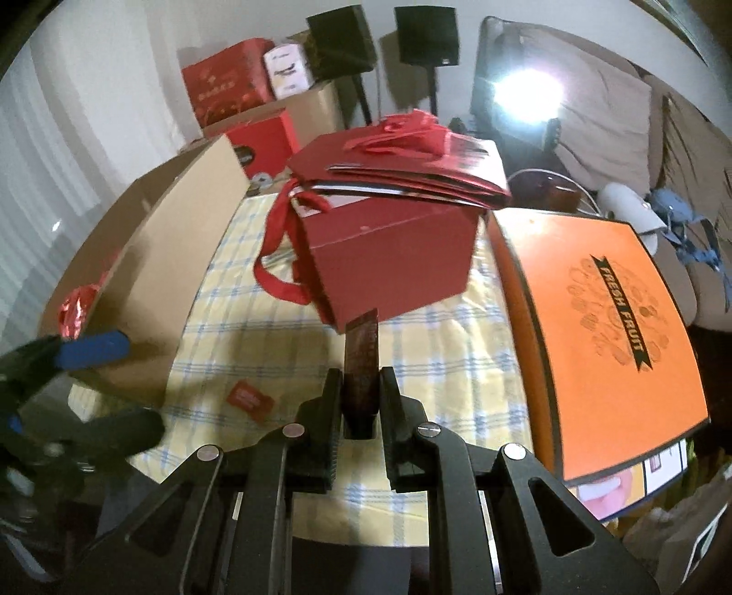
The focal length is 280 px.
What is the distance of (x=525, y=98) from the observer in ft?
1.256

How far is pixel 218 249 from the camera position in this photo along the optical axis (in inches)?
13.71

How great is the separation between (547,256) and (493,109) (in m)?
0.445

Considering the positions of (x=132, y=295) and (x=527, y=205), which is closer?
(x=132, y=295)

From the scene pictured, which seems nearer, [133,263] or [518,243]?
[133,263]

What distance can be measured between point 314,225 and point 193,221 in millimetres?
220

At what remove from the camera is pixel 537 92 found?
1.201 ft

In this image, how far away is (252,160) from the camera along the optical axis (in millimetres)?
641

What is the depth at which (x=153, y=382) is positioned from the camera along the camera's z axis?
215 mm

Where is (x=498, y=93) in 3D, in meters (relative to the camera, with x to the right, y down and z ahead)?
(0.300, -0.451, 0.423)

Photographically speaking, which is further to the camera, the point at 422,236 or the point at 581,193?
the point at 581,193

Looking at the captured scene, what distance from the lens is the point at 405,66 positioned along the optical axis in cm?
74.3

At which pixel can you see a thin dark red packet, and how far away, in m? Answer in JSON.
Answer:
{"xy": [363, 366], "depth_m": 0.118}

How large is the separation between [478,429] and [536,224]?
231 millimetres

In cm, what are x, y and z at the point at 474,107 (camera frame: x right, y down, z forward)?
(44.2, -75.2, 81.9)

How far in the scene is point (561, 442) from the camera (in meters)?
0.138

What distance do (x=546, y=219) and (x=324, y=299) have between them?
0.881 feet

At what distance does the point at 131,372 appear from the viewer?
0.189 m
